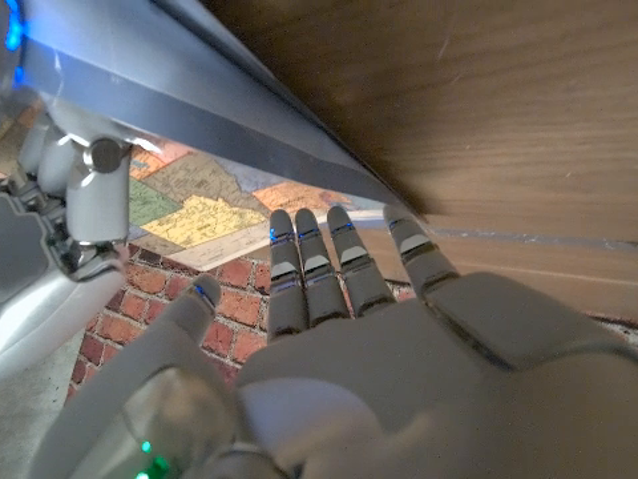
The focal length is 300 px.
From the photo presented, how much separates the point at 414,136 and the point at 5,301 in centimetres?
20.8

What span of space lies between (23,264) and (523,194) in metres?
0.267

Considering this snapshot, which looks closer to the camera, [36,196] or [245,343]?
[36,196]

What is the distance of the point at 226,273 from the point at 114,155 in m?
0.553

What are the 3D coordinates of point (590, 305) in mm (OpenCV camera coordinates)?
(331, 76, 411)

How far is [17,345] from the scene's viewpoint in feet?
0.409

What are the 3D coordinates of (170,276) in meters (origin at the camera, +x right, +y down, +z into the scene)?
(-0.379, 0.086, 0.708)

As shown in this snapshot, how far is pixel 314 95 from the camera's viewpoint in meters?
0.140

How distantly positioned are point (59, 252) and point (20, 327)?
37 mm

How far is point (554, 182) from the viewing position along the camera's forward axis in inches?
6.70

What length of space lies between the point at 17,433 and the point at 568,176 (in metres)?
1.155

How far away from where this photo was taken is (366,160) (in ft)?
0.599

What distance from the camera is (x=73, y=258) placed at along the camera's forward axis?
133 mm

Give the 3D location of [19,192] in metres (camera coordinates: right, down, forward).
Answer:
(-0.167, -0.024, 0.146)

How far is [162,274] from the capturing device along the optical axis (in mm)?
717

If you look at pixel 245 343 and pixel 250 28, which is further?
pixel 245 343

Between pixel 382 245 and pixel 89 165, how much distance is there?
0.915 ft

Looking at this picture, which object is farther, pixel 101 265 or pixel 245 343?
pixel 245 343

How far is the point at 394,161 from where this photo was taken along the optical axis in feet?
0.586

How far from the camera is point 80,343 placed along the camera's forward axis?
76.2 cm

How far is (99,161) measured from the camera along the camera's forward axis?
0.123 m
